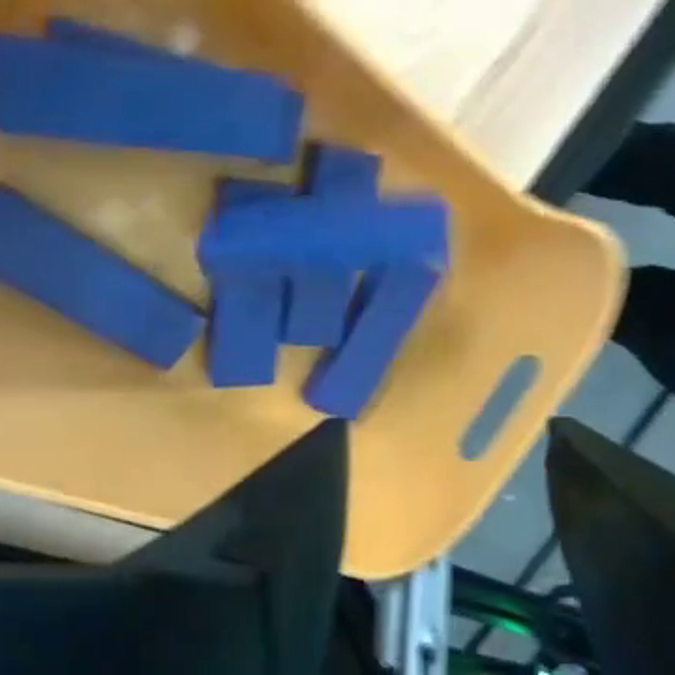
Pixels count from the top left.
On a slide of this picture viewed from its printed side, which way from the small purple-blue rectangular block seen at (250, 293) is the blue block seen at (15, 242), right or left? Left.
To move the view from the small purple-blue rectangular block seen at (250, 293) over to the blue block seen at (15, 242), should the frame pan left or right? Left.
